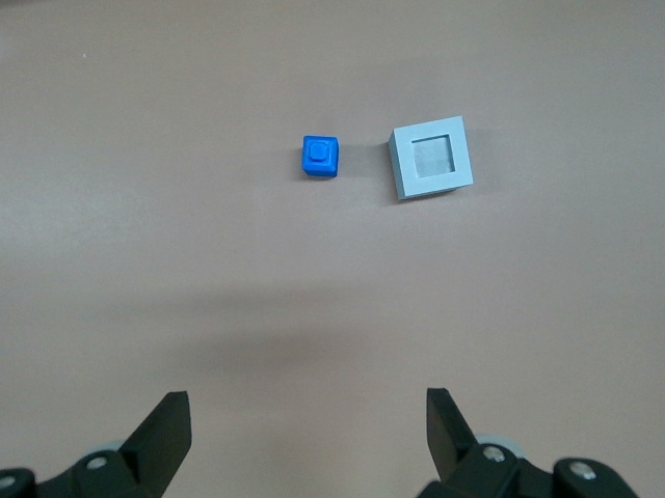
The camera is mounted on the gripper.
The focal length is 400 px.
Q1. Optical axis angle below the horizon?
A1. About 87°

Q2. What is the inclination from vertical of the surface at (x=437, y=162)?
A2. About 88°

